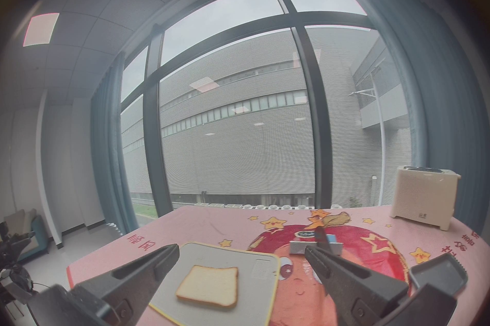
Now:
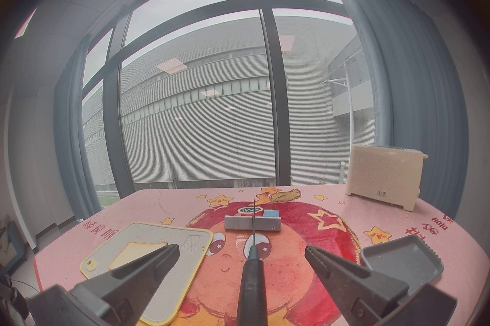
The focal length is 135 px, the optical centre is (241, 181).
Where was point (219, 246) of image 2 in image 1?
[288, 271]
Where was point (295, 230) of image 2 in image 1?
[353, 254]
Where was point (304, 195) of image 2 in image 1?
[354, 218]
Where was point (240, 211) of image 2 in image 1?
[297, 235]
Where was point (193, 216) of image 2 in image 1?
[252, 239]
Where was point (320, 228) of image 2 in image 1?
[373, 251]
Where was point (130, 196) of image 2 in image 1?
[175, 211]
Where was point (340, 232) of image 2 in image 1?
[391, 254]
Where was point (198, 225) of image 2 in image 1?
[260, 249]
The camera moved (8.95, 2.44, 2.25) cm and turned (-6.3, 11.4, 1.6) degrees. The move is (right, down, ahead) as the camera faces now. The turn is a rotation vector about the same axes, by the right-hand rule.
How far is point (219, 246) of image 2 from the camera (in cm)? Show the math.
Match in image 1: (288, 271)
Lens distortion: too large to triangulate
Depth by eye: about 22.8 cm
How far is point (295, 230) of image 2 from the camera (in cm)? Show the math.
Match in image 1: (353, 254)
Lens distortion: too large to triangulate
Depth by eye: about 24.9 cm
